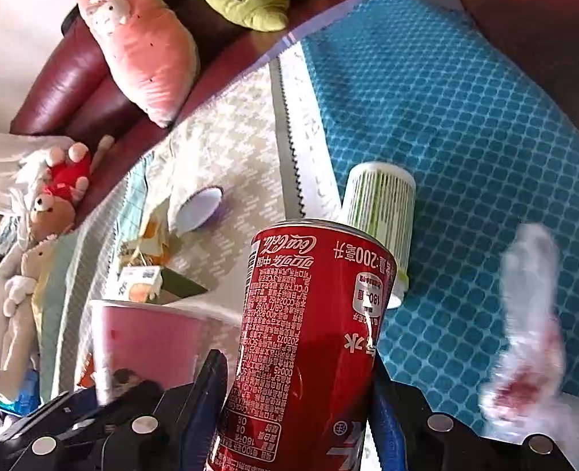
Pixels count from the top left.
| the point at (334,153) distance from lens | 328 mm. |
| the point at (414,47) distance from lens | 334 mm. |
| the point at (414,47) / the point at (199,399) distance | 390 mm. |
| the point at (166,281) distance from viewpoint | 314 mm. |
